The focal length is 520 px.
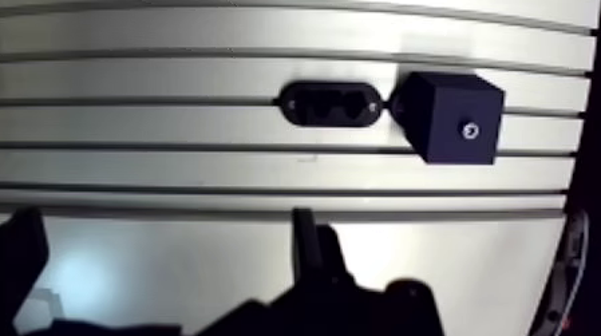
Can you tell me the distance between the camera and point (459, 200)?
1.900 feet

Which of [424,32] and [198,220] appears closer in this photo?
[424,32]

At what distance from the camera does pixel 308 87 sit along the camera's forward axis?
504mm

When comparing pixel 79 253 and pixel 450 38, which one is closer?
pixel 450 38

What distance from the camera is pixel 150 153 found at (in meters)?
0.525

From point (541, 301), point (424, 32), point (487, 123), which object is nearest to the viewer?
point (487, 123)

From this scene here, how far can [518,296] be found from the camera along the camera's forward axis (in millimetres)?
631

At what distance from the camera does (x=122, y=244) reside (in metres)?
0.550

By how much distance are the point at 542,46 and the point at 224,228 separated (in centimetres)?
40.8

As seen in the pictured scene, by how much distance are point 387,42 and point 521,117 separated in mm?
183

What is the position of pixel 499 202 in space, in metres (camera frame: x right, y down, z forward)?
(0.241, 0.042, 0.586)

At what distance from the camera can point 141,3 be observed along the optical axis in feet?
1.546

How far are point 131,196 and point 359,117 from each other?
259mm

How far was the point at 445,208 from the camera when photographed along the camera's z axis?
58.1cm

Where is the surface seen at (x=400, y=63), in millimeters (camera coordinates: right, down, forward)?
(104, -106, 513)

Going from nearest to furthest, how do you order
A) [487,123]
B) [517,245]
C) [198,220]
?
[487,123], [198,220], [517,245]

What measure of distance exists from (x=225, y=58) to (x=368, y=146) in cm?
17.7

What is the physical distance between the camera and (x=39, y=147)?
51.4cm

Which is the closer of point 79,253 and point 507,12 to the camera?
point 507,12

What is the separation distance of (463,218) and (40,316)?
540 millimetres

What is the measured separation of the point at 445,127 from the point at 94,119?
35.3 cm

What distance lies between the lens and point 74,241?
54.0 cm

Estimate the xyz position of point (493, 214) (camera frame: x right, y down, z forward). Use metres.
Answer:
(0.233, 0.056, 0.587)
